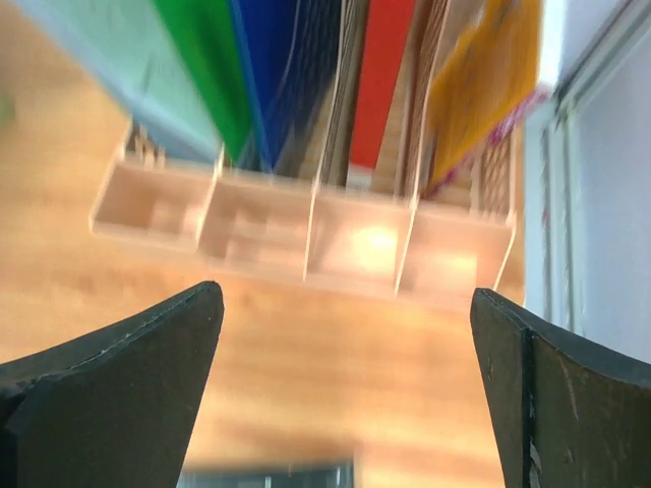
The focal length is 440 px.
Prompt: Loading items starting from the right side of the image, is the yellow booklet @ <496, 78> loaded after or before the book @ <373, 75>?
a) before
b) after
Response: a) before

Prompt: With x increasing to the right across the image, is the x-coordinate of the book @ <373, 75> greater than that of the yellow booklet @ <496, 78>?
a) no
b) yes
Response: a) no

